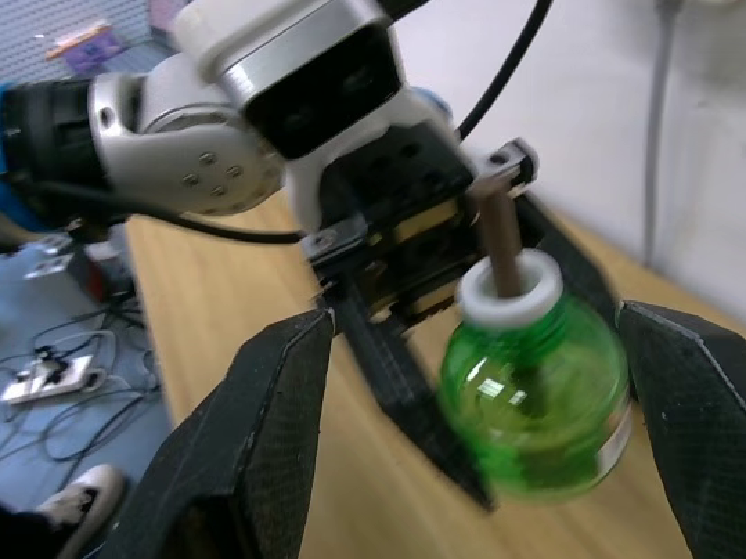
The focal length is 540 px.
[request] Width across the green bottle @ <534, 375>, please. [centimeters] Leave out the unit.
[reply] 3.9
